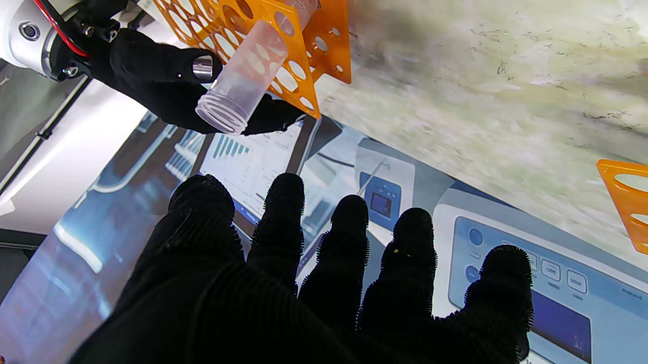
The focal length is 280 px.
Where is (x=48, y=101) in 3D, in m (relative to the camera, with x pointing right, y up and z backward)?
(-1.232, 0.360, -1.230)

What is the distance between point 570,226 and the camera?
329 mm

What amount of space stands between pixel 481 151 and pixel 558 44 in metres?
0.171

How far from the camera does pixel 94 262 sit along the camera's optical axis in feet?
2.883

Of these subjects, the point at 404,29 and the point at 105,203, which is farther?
the point at 105,203

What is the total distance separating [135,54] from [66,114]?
4.350 ft

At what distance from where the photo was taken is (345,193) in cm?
66.9

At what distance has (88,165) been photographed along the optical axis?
128.7 centimetres

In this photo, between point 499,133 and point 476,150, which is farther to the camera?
point 476,150

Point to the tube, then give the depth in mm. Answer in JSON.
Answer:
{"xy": [243, 81], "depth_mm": 190}

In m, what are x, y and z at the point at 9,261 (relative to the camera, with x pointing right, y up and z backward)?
(-3.274, -0.848, -2.839)

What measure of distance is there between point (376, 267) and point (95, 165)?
1.421 metres

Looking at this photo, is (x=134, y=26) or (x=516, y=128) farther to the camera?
(x=134, y=26)

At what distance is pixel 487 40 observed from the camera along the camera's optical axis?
0.159m

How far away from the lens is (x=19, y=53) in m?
0.206

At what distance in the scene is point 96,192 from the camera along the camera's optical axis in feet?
3.139

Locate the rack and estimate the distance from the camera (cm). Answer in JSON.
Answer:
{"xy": [283, 56], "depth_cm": 20.4}

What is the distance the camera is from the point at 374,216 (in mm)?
622

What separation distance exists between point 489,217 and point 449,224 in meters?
0.074
